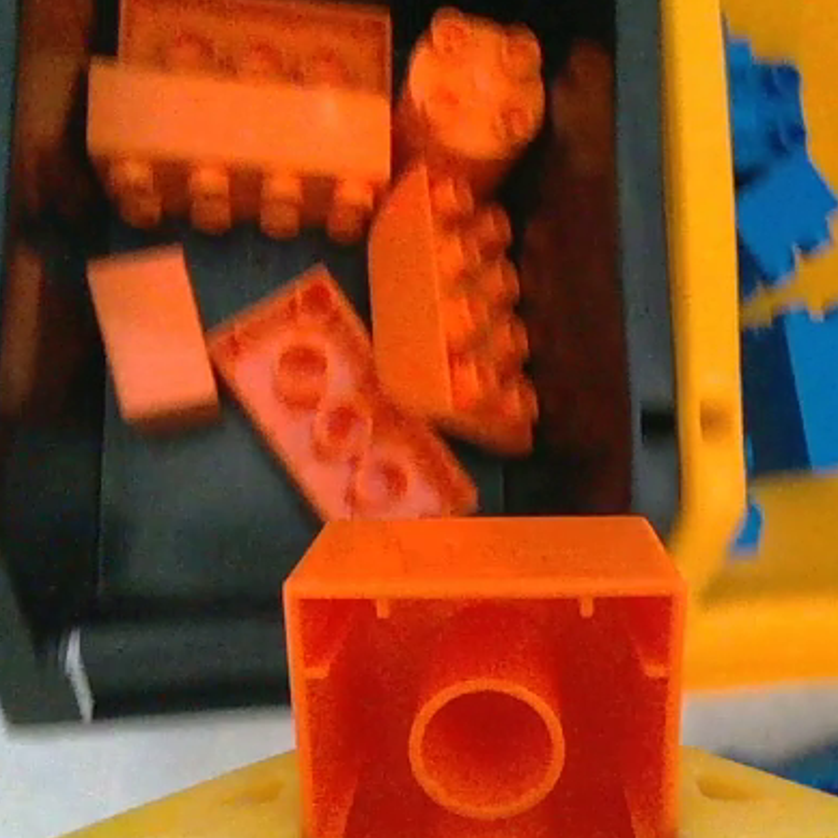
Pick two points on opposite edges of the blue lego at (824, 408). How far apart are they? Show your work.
True size ≈ 3.9 cm
Edge pixels: (809, 313), (835, 470)
Size in pixels = √((835 − 809)² + (470 − 313)²) = 159 px
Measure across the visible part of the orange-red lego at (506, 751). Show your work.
True size ≈ 3.1 cm
Edge pixels: (298, 751), (677, 751)
Size in pixels = 677 − 298 = 379 px
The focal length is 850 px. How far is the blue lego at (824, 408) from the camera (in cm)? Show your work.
Distance = focal length × true size / size in pixels = 850 × 3.9 / 159 = 20.8 cm
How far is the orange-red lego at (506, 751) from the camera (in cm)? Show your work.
Distance = focal length × true size / size in pixels = 850 × 3.1 / 379 = 7.0 cm
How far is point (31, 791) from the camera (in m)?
0.189
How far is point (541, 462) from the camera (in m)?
0.194
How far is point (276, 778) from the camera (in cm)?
8.1
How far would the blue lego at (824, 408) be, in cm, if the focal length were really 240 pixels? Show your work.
Distance = focal length × true size / size in pixels = 240 × 3.9 / 159 = 5.9 cm
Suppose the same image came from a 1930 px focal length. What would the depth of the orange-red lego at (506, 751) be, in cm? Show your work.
Distance = focal length × true size / size in pixels = 1930 × 3.1 / 379 = 15.8 cm
